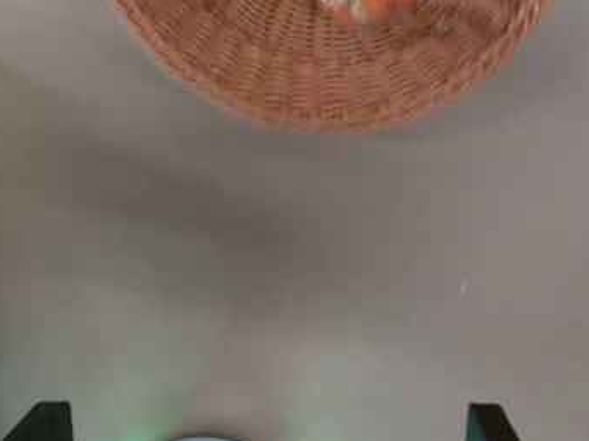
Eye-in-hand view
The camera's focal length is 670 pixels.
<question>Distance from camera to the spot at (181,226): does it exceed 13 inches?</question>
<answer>yes</answer>
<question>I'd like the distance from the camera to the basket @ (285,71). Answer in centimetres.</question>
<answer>I'd estimate 45.9 centimetres.</answer>
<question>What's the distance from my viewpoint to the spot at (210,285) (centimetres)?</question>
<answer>Estimated at 59.0 centimetres.</answer>
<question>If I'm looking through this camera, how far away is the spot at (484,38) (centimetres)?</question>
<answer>40.9 centimetres from the camera.</answer>
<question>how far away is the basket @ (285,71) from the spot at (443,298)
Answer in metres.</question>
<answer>About 0.239 metres apart.</answer>
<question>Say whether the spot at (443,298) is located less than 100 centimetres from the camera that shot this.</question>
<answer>yes</answer>
